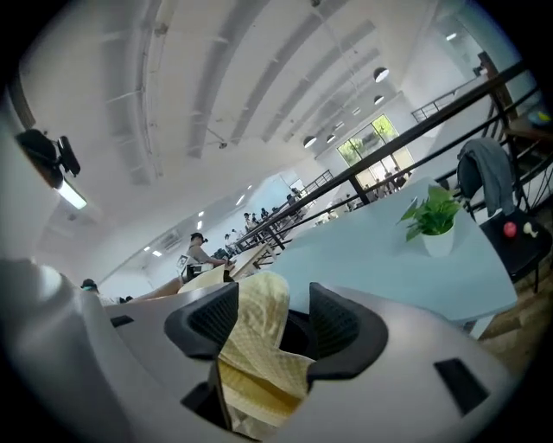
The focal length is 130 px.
1. Tell me which of the point at column 241, row 131 and the point at column 166, row 170 sits nearer to the lens.
the point at column 166, row 170
2. Distance of the point at column 167, row 160 from the lens?
2.76 m
3. How far do you reckon the point at column 167, row 160 is from the point at column 241, row 131?
2.49 m
4. What's the length of the vector from the point at column 200, row 144 to the point at column 166, row 170?
1.16 m
